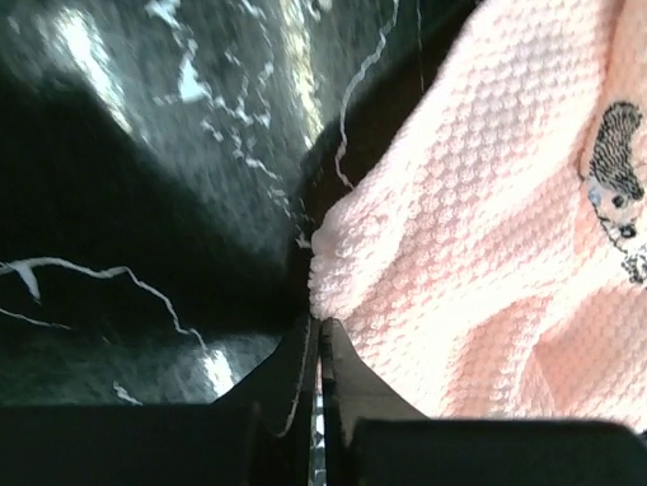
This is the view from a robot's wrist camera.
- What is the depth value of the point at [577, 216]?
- ~17.9 cm.
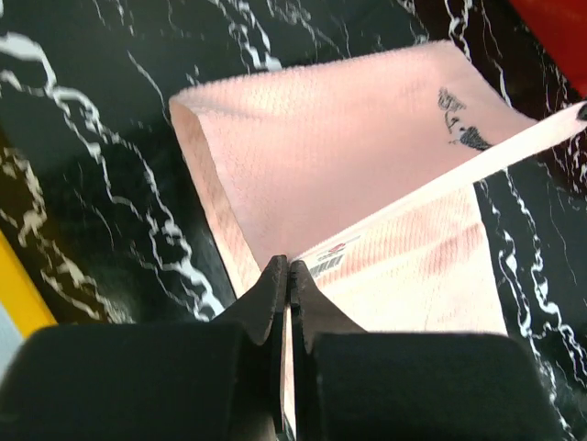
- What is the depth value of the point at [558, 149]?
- ~40.1 cm.
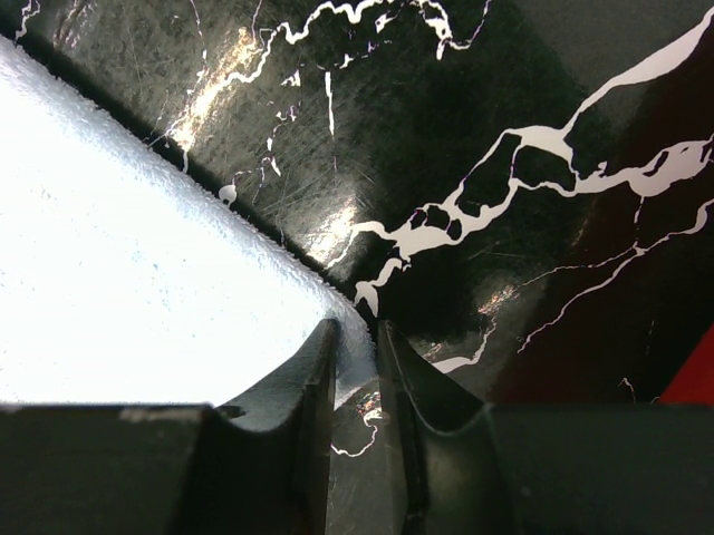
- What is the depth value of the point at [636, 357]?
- ~14.2 cm.
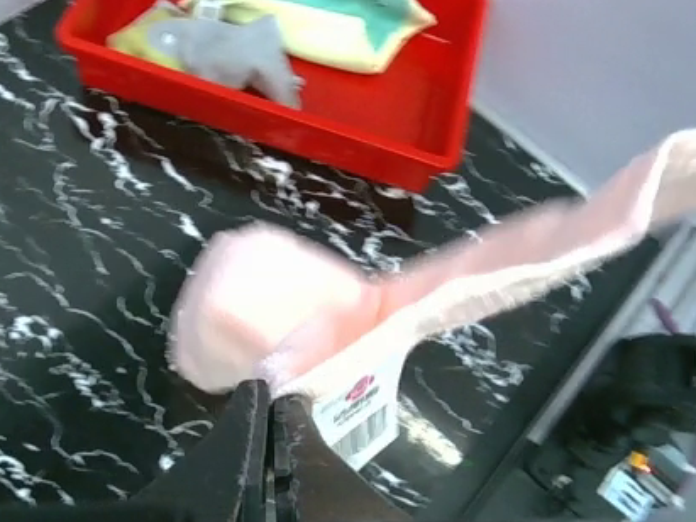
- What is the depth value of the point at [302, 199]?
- ~73.6 cm.
